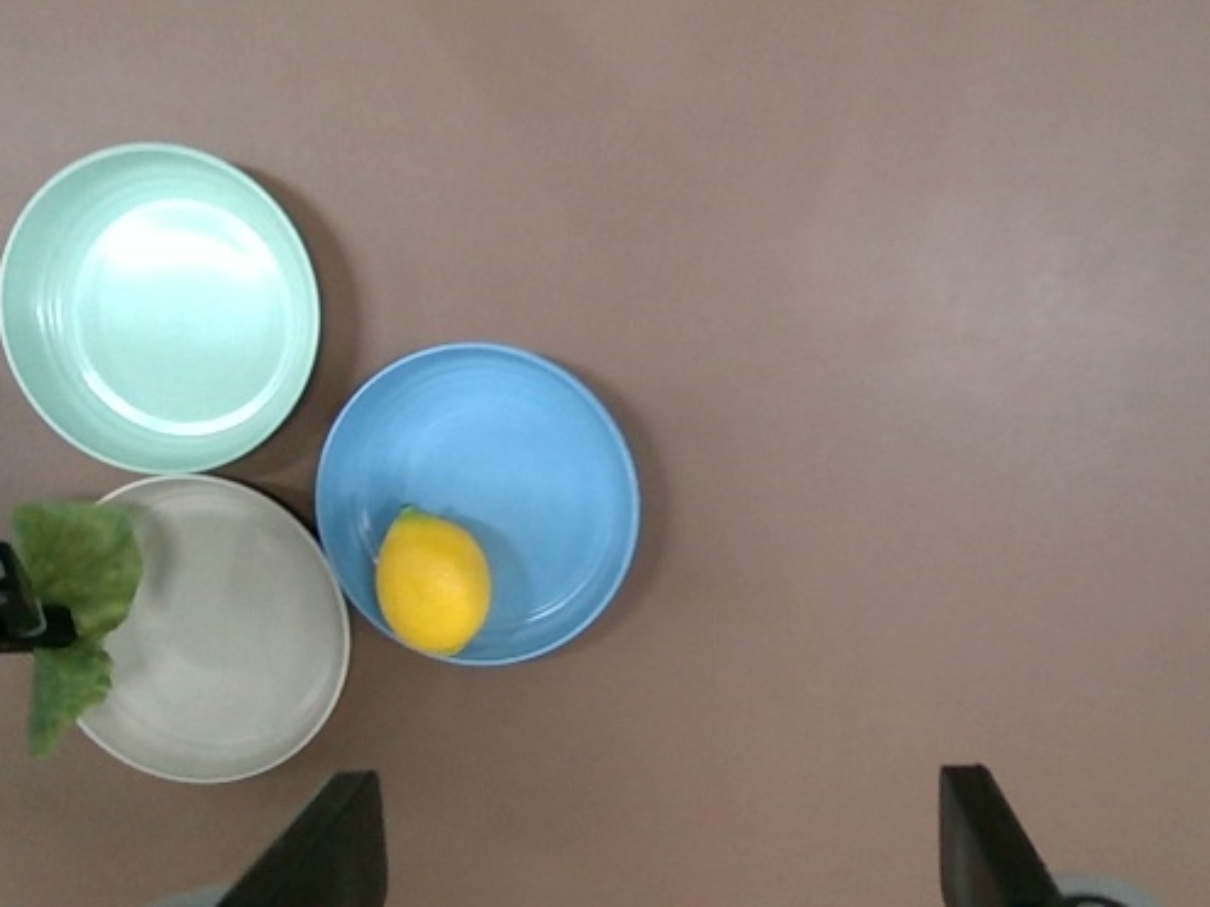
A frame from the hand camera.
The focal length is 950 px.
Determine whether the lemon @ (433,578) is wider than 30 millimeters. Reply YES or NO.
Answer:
YES
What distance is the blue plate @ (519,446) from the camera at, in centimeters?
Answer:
58.3 centimeters
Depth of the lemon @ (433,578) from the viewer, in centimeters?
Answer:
53.5 centimeters
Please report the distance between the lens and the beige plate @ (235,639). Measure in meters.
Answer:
0.607 meters
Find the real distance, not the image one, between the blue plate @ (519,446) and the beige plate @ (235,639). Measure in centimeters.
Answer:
22.9 centimeters
